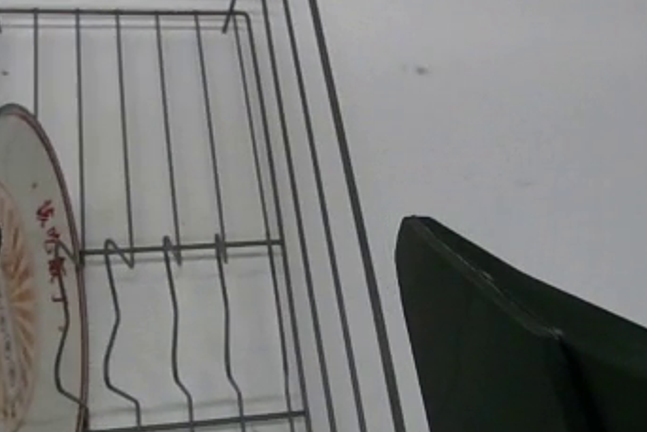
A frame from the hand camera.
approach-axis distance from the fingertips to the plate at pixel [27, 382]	5.5 cm
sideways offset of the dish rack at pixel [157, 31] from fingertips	Left by 4.8 cm
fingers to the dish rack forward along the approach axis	35.6 cm
